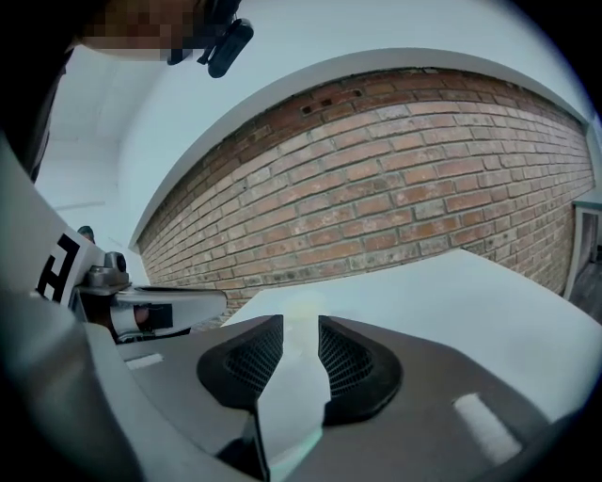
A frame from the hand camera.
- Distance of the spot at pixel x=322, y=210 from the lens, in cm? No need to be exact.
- 47 cm
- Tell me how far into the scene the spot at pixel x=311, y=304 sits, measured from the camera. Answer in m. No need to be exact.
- 0.39 m
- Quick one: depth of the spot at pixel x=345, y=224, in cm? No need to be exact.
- 45 cm
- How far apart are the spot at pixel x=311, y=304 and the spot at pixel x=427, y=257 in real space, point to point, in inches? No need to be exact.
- 16 in
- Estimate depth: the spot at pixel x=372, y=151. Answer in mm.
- 376 mm
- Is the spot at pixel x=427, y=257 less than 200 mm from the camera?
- No
